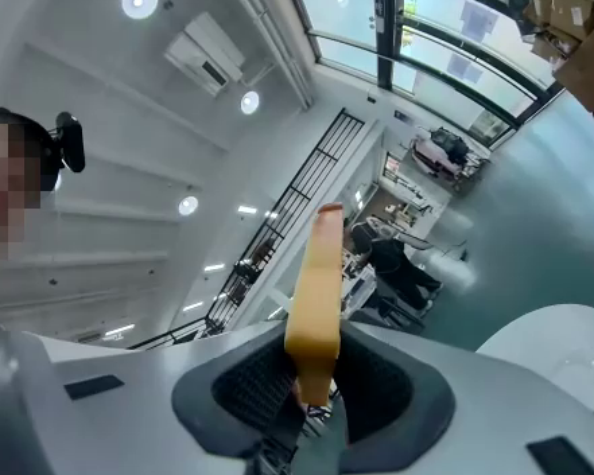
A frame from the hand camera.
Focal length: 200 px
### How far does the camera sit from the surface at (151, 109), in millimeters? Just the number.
3319

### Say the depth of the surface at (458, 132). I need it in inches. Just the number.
112.6

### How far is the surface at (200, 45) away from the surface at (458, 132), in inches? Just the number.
195.9

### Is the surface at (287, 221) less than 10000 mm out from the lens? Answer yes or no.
yes

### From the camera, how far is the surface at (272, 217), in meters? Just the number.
5.563

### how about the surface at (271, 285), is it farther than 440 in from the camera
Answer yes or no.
no

